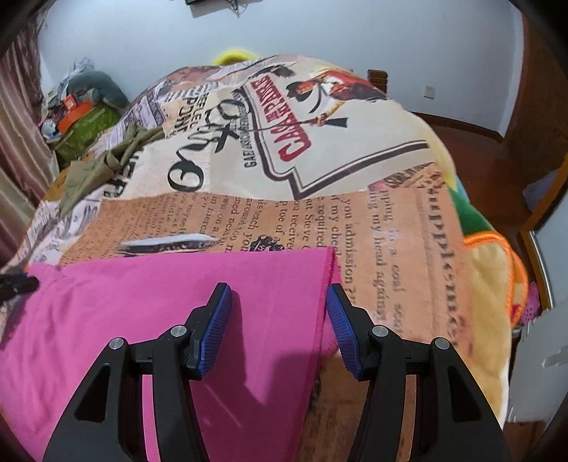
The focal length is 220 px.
Estimate the distance from the camera to the pink pants at [159, 313].
A: 114 millimetres
B: 227 millimetres
A: 114 millimetres
Which has the lower depth value, point [239, 318] or point [223, 148]?
A: point [239, 318]
B: point [223, 148]
A: point [239, 318]
Less than 500 millimetres between the lens and point [167, 173]?
A: No
B: Yes
B: Yes
